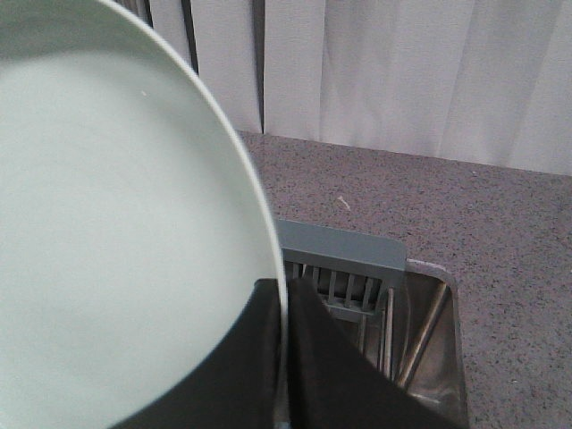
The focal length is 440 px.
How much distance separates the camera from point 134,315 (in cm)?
16.0

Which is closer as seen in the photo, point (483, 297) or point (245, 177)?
point (245, 177)

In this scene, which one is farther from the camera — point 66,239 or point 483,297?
point 483,297

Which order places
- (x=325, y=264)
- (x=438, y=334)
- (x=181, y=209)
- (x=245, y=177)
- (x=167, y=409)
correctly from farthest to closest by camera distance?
(x=325, y=264)
(x=438, y=334)
(x=181, y=209)
(x=245, y=177)
(x=167, y=409)

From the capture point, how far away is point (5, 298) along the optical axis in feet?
0.548

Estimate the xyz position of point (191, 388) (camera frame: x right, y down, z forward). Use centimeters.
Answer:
(-1.4, 2.8, 6.7)

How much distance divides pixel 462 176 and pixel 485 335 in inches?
8.52

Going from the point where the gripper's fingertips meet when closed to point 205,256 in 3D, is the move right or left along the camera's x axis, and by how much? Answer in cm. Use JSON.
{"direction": "left", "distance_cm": 2.8}

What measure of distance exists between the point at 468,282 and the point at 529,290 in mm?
50

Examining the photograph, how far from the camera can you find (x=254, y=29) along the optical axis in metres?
0.499

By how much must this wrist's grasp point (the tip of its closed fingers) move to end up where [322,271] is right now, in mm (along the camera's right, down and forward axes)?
(35, 35, 300)

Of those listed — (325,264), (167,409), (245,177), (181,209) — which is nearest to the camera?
(167,409)

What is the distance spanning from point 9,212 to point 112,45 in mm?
79

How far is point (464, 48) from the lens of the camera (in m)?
0.472

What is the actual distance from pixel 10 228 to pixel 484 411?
301mm

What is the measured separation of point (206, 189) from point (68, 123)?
0.187 ft

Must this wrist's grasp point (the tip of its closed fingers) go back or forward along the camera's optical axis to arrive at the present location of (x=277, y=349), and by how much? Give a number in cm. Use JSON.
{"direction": "back", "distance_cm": 2.8}

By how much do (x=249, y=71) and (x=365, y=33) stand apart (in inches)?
5.54

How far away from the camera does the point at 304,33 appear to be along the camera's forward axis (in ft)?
1.575

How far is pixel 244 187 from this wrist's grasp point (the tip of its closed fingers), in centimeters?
3.6

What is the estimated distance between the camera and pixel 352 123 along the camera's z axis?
0.545 metres

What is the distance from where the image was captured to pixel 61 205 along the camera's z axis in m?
0.163

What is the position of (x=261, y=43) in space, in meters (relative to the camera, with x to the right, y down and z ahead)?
(-0.028, -0.186, 0.508)

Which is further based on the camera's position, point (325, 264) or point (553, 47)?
point (553, 47)

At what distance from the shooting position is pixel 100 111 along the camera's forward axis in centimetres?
15.3

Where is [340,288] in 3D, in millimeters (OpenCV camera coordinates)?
(53, 83, 427)

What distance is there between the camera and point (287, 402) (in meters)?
0.105
